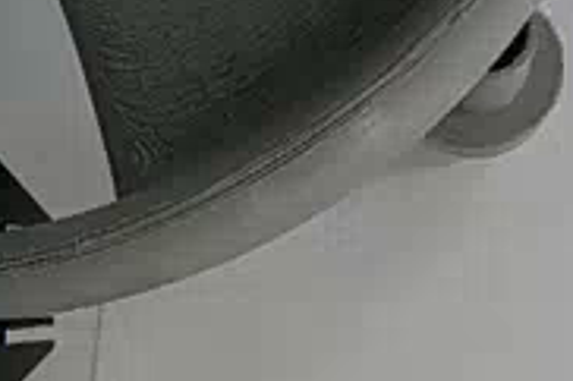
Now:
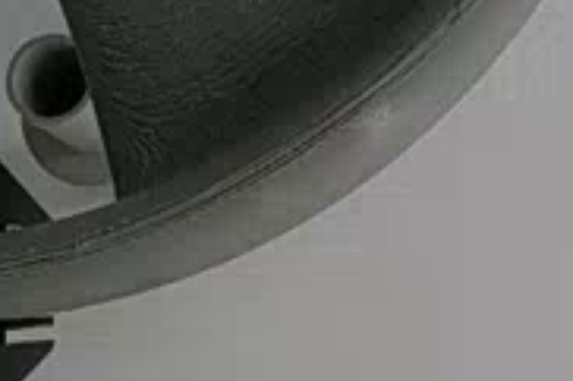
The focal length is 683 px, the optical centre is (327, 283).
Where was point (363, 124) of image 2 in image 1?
moved
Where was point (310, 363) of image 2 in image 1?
out of view
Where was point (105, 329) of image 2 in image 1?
[421, 296]
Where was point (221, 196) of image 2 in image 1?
moved
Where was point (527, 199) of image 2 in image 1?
out of view
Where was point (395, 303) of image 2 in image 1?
out of view
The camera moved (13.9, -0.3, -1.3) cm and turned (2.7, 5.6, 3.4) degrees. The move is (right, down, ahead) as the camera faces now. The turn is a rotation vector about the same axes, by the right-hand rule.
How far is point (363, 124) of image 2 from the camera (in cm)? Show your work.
Same point in image 1: it moved, so can't triangulate
Depth by eye ≈ 10.9 cm
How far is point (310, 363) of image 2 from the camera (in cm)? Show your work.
Same point in image 1: out of view, so can't triangulate
Depth by eye ≈ 37.1 cm
